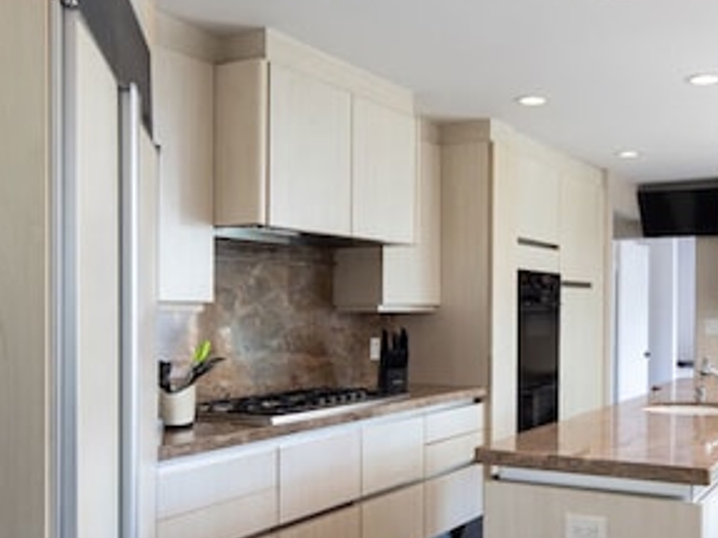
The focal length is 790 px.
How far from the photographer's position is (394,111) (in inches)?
149

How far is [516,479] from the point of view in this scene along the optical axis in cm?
209

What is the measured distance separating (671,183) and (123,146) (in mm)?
5172

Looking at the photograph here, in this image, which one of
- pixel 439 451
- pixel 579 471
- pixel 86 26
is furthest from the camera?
pixel 439 451

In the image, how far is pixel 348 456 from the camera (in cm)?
319

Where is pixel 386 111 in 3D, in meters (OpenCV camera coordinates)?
(0.15, -0.71, 3.74)

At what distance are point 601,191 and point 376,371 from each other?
237 cm

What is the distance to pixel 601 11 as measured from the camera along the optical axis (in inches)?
107

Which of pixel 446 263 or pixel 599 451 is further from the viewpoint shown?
pixel 446 263

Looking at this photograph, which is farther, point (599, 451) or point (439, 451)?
point (439, 451)

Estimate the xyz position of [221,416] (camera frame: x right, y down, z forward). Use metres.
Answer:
(-0.49, 0.56, 3.08)

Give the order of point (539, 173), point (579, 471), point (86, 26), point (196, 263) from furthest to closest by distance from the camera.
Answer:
point (539, 173)
point (196, 263)
point (579, 471)
point (86, 26)

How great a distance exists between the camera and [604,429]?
246 centimetres

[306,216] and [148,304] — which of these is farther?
[306,216]

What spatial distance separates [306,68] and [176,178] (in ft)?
2.31

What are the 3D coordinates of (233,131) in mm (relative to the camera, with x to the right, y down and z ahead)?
(-437, -503, 3185)

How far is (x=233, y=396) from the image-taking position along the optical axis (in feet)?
11.5

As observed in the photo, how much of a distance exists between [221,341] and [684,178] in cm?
398

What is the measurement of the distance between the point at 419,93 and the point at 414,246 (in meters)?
0.74

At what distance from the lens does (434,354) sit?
430cm

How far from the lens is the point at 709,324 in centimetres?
583

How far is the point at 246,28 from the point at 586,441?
1983mm

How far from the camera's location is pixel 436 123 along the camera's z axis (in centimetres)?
444
